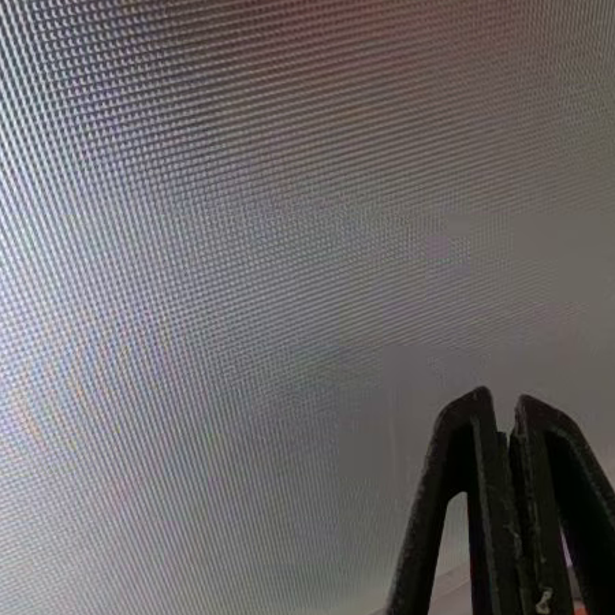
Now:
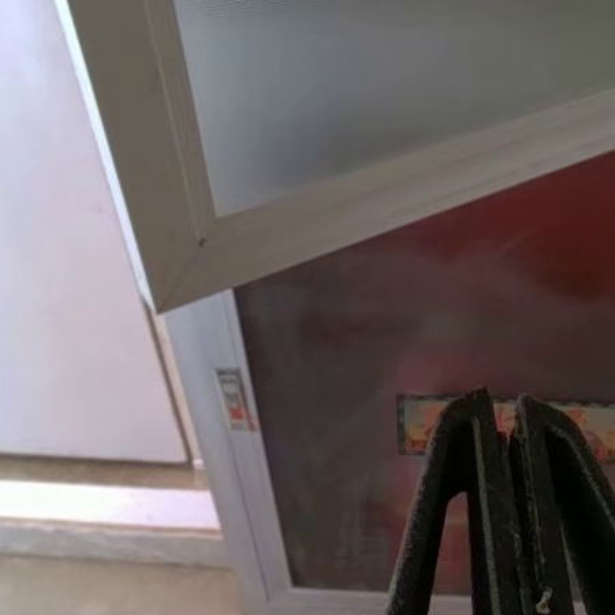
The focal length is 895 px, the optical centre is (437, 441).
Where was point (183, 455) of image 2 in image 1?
hidden
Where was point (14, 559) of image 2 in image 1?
out of view
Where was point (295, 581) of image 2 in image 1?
out of view
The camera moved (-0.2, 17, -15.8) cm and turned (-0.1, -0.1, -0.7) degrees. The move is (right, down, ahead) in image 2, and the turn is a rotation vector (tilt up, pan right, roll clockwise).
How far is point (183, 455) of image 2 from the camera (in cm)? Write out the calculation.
In image 1: hidden, so can't triangulate
Estimated depth ≈ 133.1 cm
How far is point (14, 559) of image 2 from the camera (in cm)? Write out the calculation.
In image 1: out of view, so can't triangulate
Estimated depth ≈ 145.7 cm
